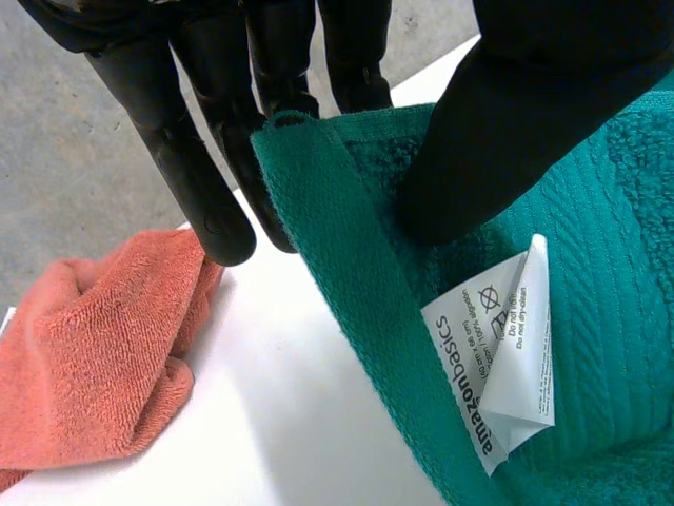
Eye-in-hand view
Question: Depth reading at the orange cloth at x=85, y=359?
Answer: I'd estimate 222 mm.

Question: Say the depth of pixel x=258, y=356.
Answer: Its depth is about 272 mm.

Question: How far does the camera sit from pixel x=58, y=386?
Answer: Looks like 221 mm.

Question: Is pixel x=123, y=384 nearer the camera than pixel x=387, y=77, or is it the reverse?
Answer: It looks like pixel x=123, y=384 is nearer.

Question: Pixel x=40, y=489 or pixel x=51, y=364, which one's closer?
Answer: Pixel x=51, y=364 sits closer.

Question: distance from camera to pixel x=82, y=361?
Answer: That's 221 mm.

